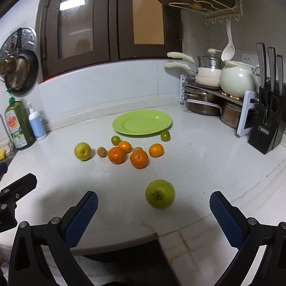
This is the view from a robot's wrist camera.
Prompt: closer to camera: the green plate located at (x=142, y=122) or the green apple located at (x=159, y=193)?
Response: the green apple

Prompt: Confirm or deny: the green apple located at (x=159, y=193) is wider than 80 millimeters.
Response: no

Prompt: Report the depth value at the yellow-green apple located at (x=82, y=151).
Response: 321 millimeters

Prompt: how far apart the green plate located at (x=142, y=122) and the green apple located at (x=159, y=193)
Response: 358 millimeters

